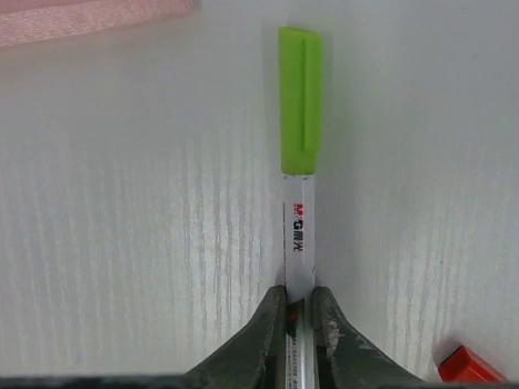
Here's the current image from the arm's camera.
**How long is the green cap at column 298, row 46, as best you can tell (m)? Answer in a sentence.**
I'd guess 0.040 m.

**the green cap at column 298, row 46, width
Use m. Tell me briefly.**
About 0.012 m.

